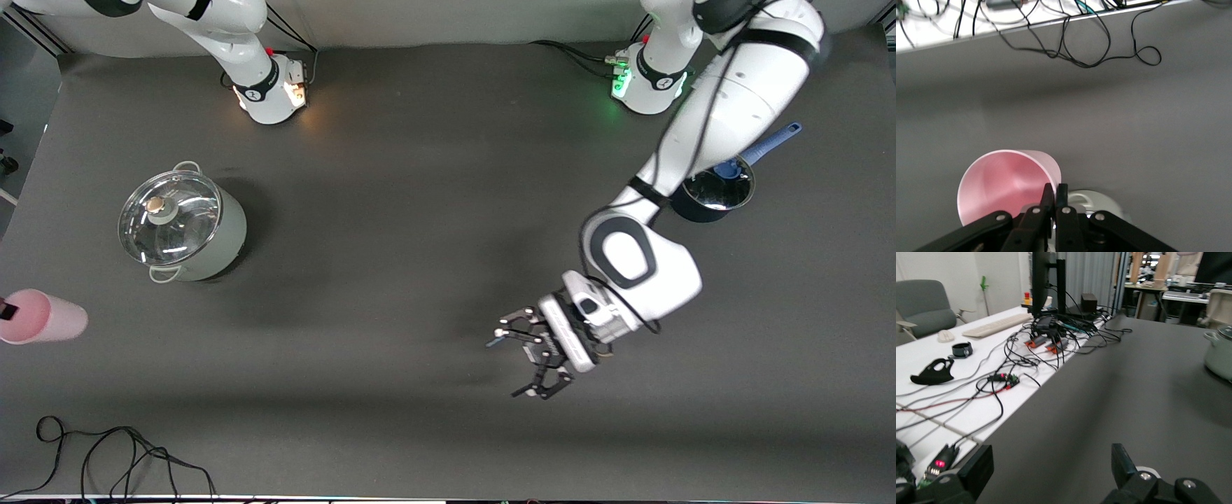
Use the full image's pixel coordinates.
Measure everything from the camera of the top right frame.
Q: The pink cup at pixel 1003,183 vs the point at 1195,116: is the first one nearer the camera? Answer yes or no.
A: Yes
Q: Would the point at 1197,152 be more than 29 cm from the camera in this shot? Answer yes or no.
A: Yes
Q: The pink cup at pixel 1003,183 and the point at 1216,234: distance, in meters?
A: The 3D distance between the pink cup at pixel 1003,183 and the point at 1216,234 comes to 0.705 m.
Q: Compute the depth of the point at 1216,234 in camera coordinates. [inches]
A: Along the camera's viewing axis, the point at 1216,234 is 23.7 in out.
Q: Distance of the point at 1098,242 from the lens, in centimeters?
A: The point at 1098,242 is at a depth of 10.7 cm.
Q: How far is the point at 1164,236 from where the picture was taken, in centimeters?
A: The z-distance from the camera to the point at 1164,236 is 60.1 cm.
